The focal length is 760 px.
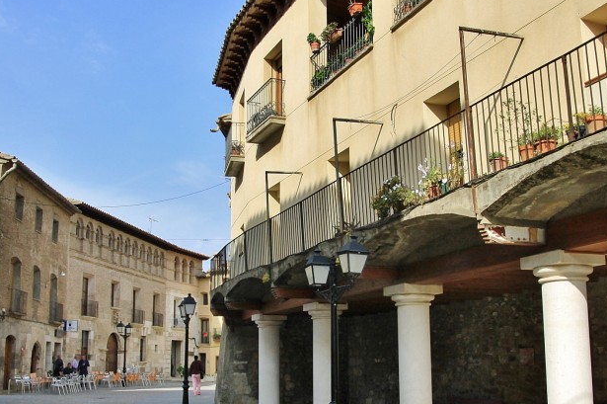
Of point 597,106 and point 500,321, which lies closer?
point 597,106

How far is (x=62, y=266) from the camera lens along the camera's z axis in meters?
41.1

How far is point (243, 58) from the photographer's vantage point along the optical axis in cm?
2333

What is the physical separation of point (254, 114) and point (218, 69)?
434 centimetres

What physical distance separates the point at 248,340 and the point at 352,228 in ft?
32.4

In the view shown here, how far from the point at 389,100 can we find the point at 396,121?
1.72 feet

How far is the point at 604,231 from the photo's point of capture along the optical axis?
8.55m

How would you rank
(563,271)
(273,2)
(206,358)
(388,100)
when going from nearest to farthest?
(563,271) < (388,100) < (273,2) < (206,358)

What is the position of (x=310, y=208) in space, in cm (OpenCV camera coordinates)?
(15, 15, 1593)

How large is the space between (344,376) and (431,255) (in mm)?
9465

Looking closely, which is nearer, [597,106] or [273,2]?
[597,106]

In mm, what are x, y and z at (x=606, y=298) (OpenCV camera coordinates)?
(4944, 1579, 12295)

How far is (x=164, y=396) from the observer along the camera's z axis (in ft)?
104

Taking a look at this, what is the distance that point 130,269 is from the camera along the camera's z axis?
5161 centimetres

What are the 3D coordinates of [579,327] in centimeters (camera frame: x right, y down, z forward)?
(335, 152, 913)

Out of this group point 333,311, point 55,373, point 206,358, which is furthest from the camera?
point 206,358

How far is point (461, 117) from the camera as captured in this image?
1217 centimetres

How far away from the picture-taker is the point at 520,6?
1070 centimetres

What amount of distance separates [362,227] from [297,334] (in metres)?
9.60

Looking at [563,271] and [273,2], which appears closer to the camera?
[563,271]

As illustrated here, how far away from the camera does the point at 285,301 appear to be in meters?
17.0

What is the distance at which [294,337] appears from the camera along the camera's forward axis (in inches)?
825

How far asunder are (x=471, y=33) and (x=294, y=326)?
11.3m
